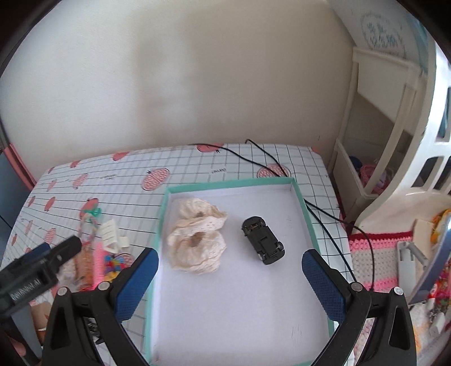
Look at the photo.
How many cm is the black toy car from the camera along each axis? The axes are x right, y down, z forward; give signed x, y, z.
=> 5.1, 6.3, 21.9
